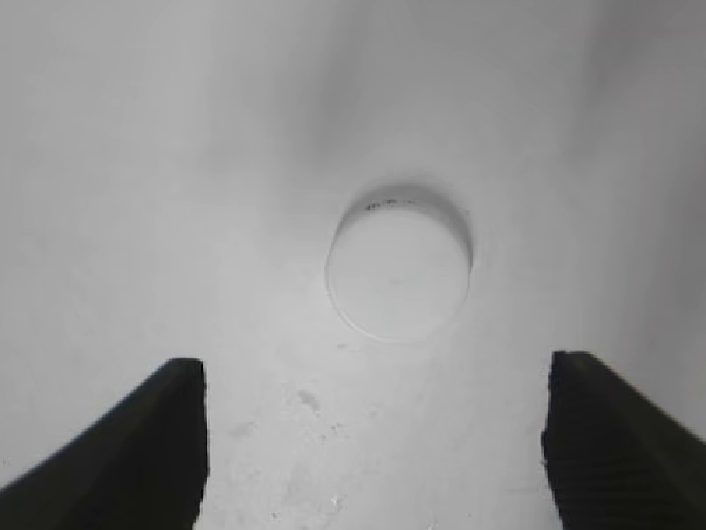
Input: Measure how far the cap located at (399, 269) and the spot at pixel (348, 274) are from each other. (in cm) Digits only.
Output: 1.5
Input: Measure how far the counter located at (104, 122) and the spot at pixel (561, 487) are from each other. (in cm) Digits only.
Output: 15.2
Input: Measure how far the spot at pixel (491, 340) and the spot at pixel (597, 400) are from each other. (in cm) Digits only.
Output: 10.3
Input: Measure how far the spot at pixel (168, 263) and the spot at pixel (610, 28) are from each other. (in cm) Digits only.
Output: 13.7
